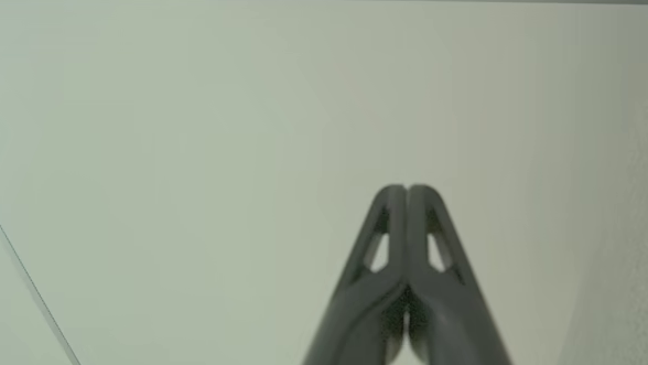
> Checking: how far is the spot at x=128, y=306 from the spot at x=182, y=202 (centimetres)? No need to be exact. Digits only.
27
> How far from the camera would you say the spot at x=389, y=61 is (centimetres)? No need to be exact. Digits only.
70
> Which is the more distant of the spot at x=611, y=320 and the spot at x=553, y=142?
spot at x=553, y=142
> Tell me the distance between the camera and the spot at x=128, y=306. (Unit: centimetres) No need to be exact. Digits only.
104
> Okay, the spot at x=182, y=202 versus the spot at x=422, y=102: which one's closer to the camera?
spot at x=422, y=102
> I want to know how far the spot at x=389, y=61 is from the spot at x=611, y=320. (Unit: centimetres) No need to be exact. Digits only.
43
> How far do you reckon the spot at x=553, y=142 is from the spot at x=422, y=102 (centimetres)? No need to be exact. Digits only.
19
